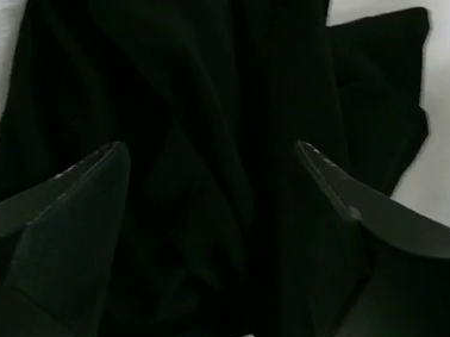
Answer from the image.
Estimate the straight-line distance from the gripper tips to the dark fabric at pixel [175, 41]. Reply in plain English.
About 4.5 centimetres straight-line.

